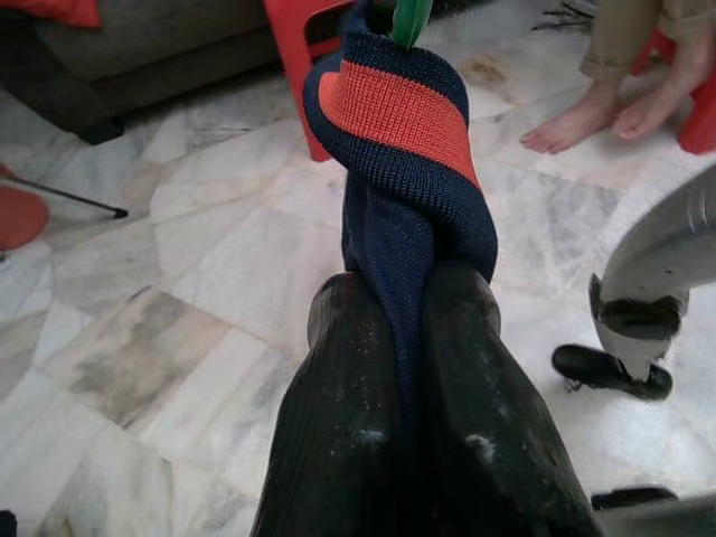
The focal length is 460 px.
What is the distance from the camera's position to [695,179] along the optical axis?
0.358 metres

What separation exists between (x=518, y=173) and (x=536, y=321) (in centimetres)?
38.2

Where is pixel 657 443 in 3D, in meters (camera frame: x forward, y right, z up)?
(0.755, 0.490, -0.294)

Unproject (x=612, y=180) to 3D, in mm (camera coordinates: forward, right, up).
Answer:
(1032, 568, 197)

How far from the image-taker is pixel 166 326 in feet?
3.522

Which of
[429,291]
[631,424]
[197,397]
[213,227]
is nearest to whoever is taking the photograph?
[429,291]

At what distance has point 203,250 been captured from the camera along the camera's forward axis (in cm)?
116.2

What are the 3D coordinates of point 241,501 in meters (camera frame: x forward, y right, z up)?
(0.850, -0.228, -0.440)

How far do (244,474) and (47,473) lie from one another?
450 millimetres

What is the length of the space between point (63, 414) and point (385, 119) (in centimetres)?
121.3

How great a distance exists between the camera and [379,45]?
0.078m

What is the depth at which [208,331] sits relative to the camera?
1.042m

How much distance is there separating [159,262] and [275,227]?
0.319 m

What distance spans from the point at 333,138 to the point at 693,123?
47.86 inches

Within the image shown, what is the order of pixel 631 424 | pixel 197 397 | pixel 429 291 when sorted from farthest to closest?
pixel 197 397 → pixel 631 424 → pixel 429 291

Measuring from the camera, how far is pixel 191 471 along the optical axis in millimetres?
897

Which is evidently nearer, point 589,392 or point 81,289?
point 589,392

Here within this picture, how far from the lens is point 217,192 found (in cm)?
124.9

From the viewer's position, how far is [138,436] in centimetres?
95.6

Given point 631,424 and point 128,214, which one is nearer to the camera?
point 631,424

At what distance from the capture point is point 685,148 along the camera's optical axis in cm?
103.6

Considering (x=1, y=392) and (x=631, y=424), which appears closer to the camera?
(x=631, y=424)
